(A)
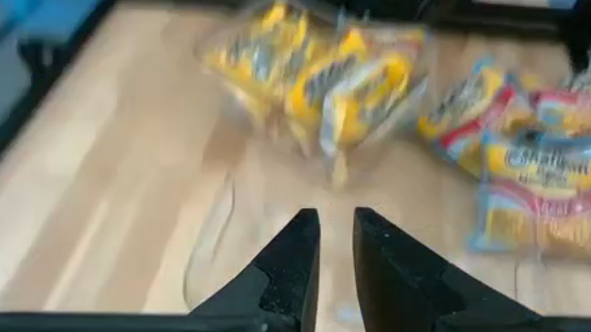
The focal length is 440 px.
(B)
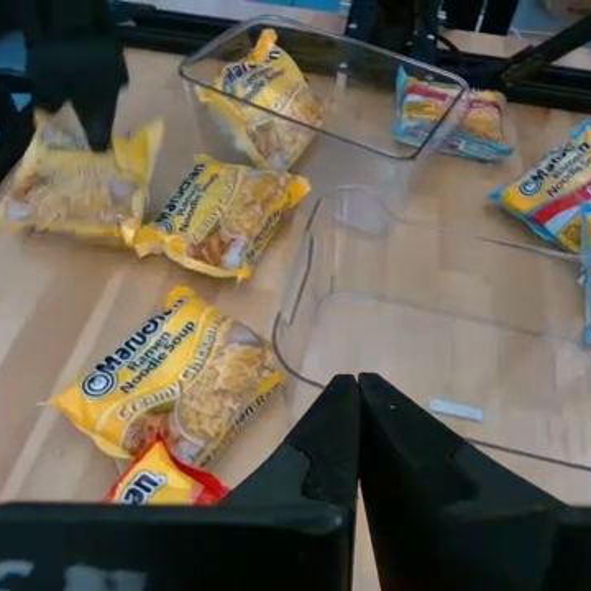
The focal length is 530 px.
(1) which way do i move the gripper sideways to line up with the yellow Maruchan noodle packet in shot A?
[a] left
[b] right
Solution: b
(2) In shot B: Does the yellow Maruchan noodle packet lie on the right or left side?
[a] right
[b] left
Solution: b
